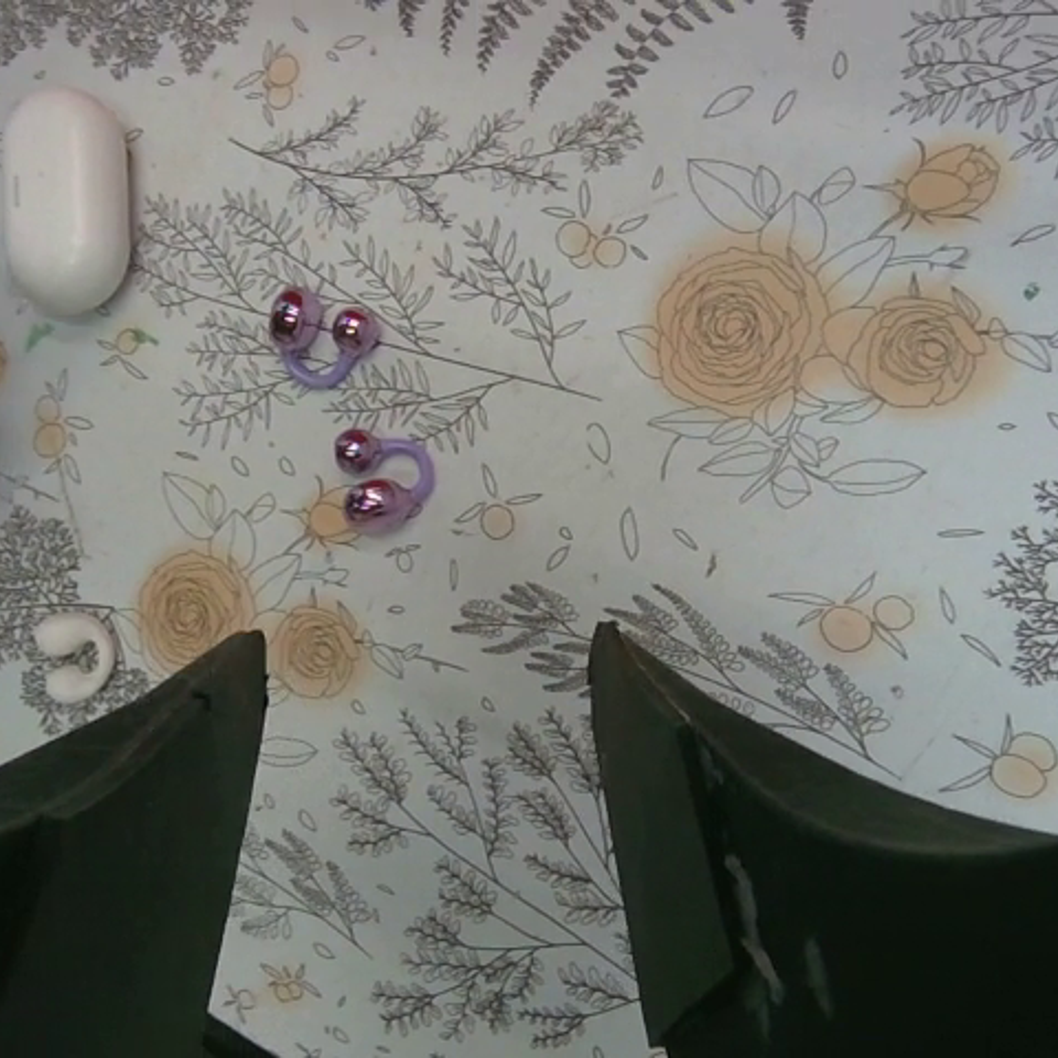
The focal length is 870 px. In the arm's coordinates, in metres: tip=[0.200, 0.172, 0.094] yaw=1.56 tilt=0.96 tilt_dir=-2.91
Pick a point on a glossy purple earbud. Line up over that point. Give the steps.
Glossy purple earbud: at (382, 505)
Going straight down, the gripper lands at: (533, 625)
Offset right in the picture ≈ -0.036 m
Offset up in the picture ≈ 0.032 m
Picture right, in the arm's axes = (cos(yaw), sin(yaw)) = (cos(1.56), sin(1.56)) = (0.011, 1.000)
Picture up, in the arm's axes = (-sin(yaw), cos(yaw)) = (-1.000, 0.011)
Move = offset right × picture right + offset up × picture up = -0.036 × (0.011, 1.000) + 0.032 × (-1.000, 0.011) = (-0.032, -0.036) m
New position = tip + move = (0.200, 0.172) + (-0.032, -0.036) = (0.168, 0.136) m
Length of the move = √((-0.032)² + (-0.036)²) = 0.048 m
Lined up already (within 0.02 m)? 0.048 ≥ 0.02, so no
